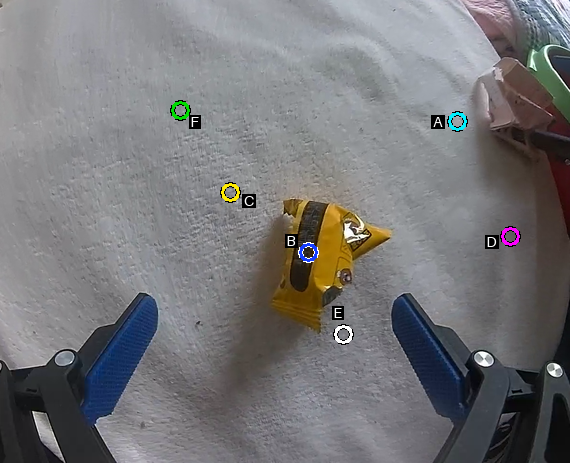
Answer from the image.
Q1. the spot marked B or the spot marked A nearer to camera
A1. The spot marked B.

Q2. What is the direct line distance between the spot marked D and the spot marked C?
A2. 8 inches.

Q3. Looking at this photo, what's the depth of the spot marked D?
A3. 7 inches.

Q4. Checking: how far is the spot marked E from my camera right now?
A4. 6 inches.

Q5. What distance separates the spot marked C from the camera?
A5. 6 inches.

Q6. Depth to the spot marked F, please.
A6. 6 inches.

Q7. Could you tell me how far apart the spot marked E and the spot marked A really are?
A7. 7 inches.

